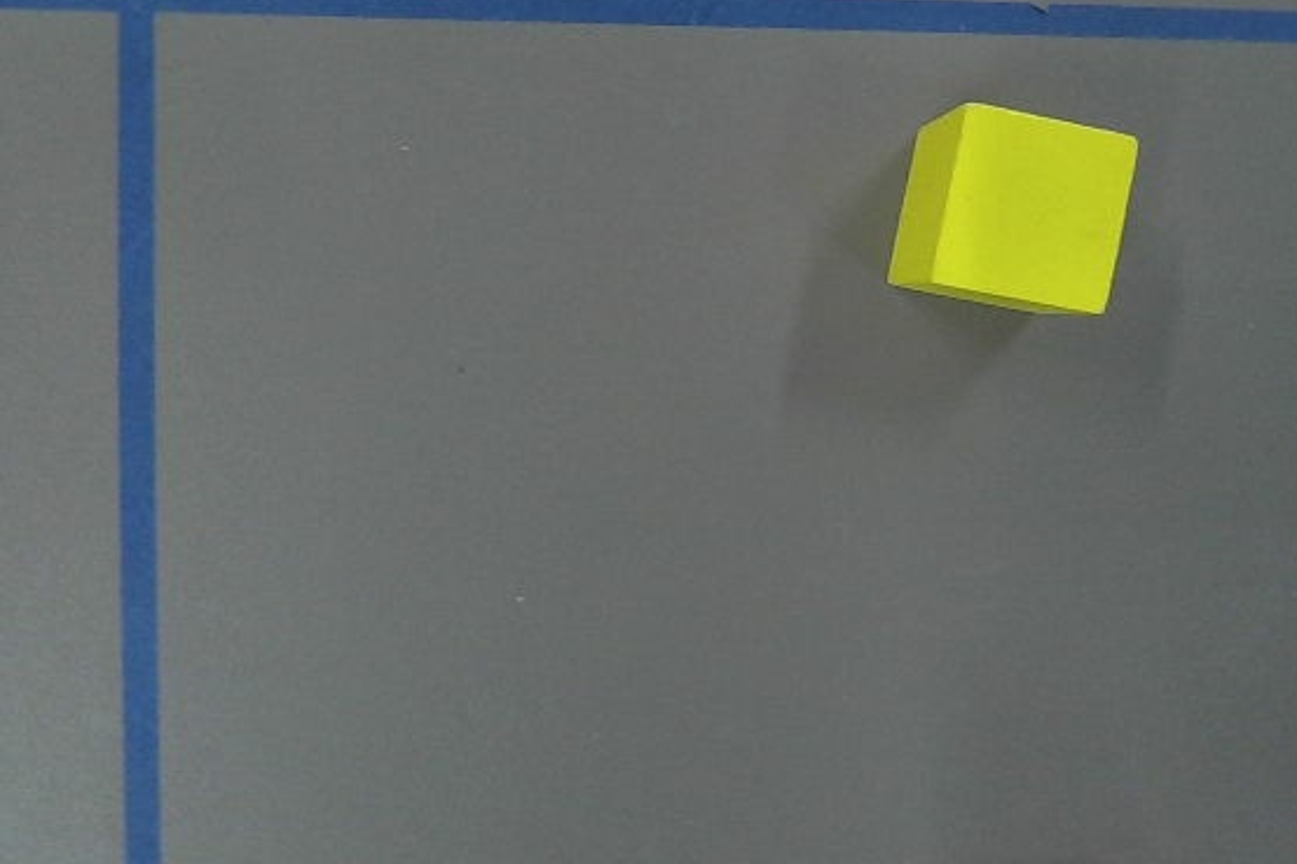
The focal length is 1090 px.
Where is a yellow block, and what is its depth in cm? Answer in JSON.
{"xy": [1017, 197], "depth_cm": 28.9}
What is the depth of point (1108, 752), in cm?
35.0
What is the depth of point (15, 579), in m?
0.313
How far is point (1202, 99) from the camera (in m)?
0.346
